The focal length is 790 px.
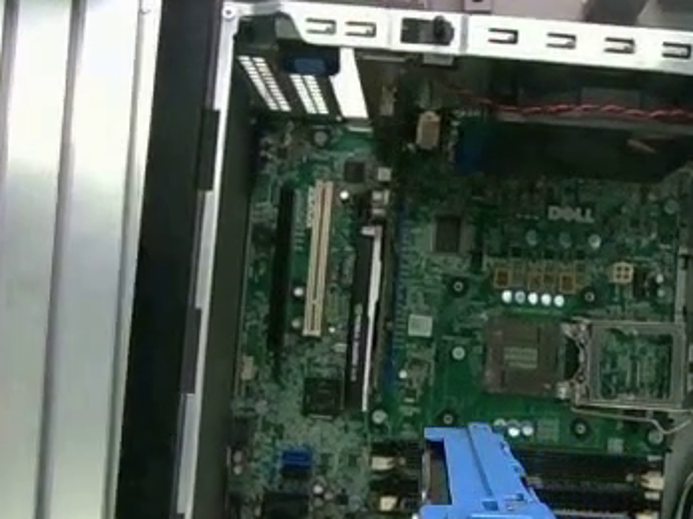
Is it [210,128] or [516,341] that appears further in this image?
[516,341]

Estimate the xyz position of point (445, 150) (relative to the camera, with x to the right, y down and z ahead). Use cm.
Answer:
(5.7, -6.2, 45.0)

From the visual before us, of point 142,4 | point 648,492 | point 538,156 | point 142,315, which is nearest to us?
point 142,315

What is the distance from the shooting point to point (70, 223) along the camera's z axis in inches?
19.26

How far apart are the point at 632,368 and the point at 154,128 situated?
0.28 m

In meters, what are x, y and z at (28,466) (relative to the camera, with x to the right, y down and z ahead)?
(-0.184, 0.122, 0.476)

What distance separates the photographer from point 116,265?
483 millimetres

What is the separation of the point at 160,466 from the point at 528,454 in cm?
21.5

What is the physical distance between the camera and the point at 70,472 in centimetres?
47.3

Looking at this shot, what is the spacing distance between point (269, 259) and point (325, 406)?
0.289 ft

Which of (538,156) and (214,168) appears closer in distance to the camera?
(214,168)

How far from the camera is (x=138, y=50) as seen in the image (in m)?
0.50

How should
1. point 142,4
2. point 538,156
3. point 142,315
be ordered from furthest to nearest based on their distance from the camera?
point 142,4, point 538,156, point 142,315

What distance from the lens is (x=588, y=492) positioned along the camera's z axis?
0.42 metres

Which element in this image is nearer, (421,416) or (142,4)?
(421,416)

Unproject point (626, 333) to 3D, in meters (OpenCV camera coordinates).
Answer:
(0.155, 0.041, 0.423)

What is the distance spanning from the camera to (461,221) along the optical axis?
44.6cm

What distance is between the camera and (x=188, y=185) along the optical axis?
300 mm

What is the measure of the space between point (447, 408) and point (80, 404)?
8.45 inches

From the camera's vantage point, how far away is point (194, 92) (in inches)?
11.97

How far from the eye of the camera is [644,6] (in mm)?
441

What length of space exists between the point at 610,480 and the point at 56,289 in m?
0.34

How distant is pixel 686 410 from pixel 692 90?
193mm
